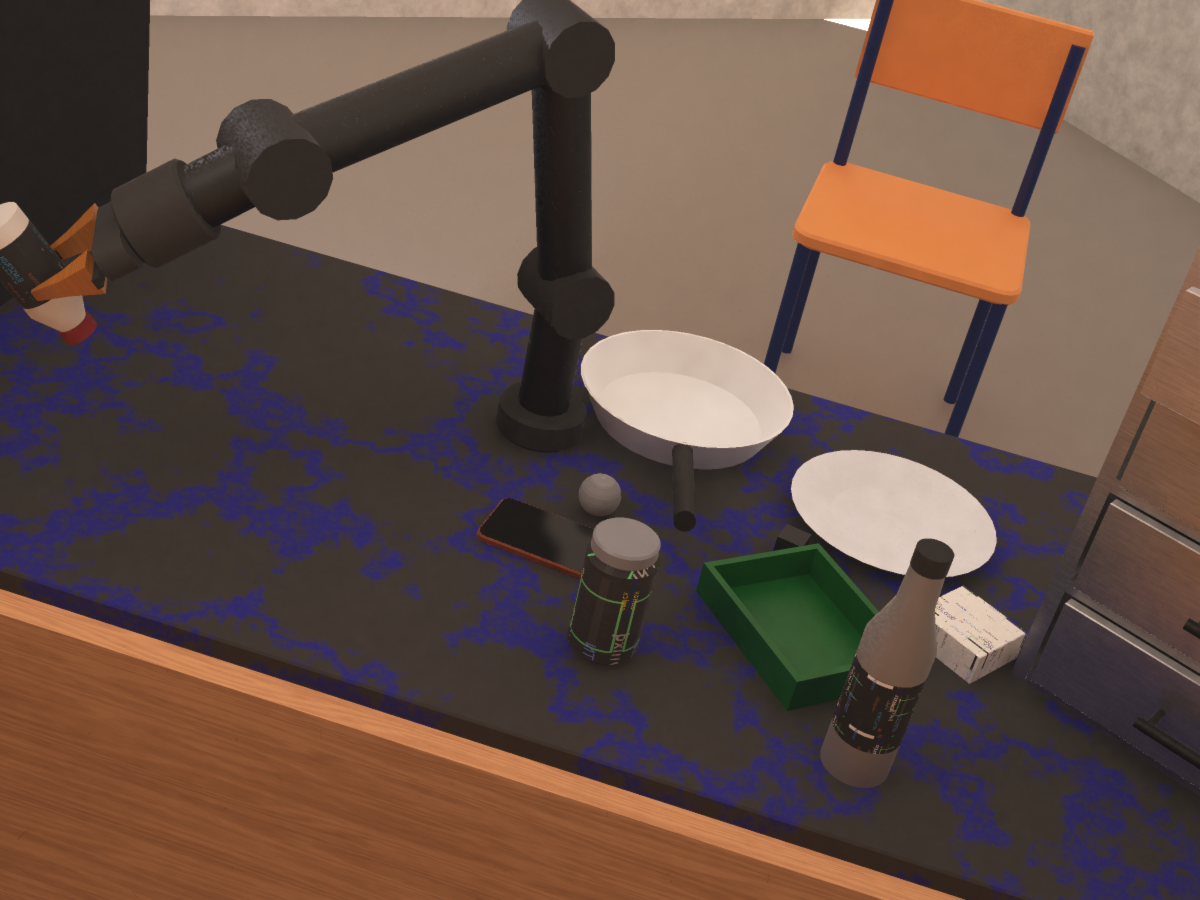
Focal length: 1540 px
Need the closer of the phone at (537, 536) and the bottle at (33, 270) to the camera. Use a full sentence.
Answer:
Out of the phone at (537, 536) and the bottle at (33, 270), closest to the camera is the bottle.
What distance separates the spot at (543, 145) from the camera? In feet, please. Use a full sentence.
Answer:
Measured from the camera, the spot at (543, 145) is 4.7 feet away.
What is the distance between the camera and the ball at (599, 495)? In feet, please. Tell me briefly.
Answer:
The ball at (599, 495) is at a depth of 5.0 feet.
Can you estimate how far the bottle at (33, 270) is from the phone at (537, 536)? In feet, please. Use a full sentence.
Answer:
The phone at (537, 536) and the bottle at (33, 270) are 1.7 feet apart.
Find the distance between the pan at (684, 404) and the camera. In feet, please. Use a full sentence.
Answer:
The pan at (684, 404) has a depth from the camera of 5.7 feet.
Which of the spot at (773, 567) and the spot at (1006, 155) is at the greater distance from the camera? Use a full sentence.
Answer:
Checking the spot at (773, 567) against the spot at (1006, 155), the farther from the camera turns out to be the spot at (1006, 155).
